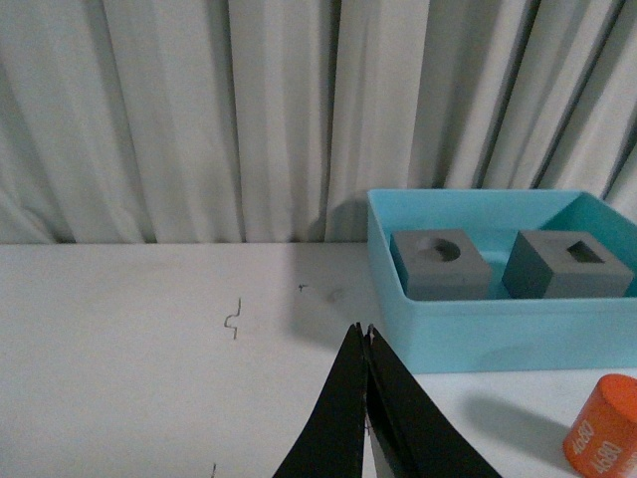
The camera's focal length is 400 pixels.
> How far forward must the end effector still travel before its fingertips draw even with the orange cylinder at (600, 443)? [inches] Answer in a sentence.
Measured along the approach axis, the fingertips are short of the orange cylinder at (600, 443) by 4 inches.
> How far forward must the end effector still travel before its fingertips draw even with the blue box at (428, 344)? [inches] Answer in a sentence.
Measured along the approach axis, the fingertips are short of the blue box at (428, 344) by 8 inches.
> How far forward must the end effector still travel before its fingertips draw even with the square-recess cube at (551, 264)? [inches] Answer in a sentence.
Measured along the approach axis, the fingertips are short of the square-recess cube at (551, 264) by 11 inches.
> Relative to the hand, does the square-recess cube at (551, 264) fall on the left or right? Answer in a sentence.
Measured against the claw, the square-recess cube at (551, 264) lies right.
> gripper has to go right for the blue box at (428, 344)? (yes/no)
yes
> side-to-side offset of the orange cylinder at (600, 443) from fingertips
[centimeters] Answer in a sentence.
The side offset from the fingertips to the orange cylinder at (600, 443) works out to 21 centimeters right.
